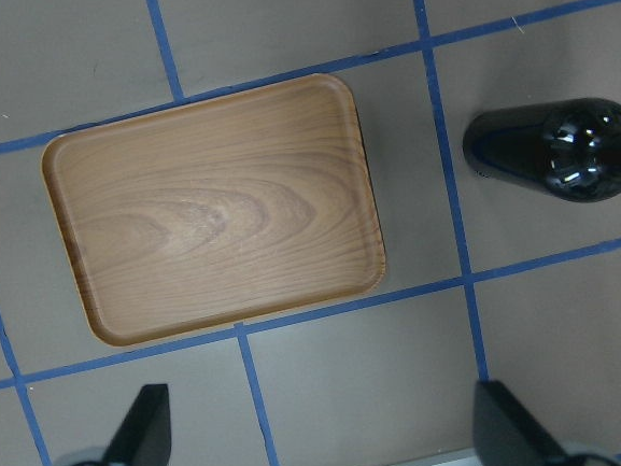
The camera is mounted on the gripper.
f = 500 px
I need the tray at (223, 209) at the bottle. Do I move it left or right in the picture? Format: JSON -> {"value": "right"}
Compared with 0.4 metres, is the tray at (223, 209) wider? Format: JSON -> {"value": false}
